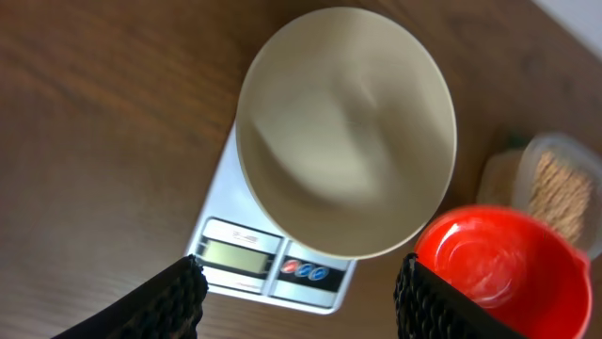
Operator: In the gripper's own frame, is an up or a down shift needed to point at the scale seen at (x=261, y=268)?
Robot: Move down.
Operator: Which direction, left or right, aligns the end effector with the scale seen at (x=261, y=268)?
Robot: That's left.
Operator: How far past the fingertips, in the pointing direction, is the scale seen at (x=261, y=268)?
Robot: Something like 5.2 inches.
